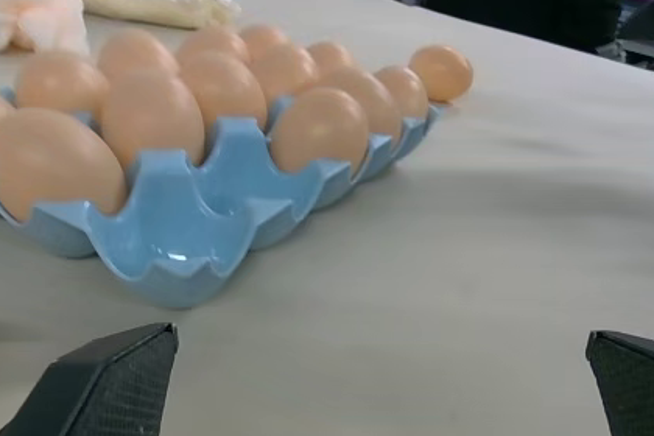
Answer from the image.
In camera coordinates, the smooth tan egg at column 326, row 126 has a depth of 0.251 meters.
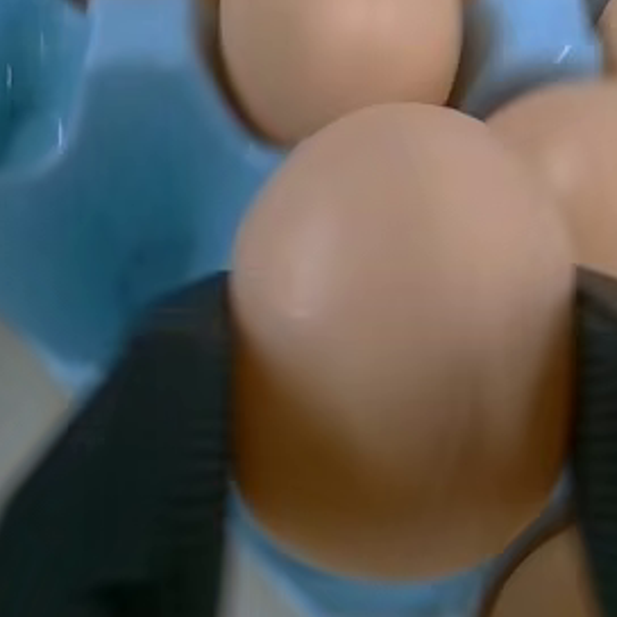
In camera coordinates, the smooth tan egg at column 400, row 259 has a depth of 0.080 meters.
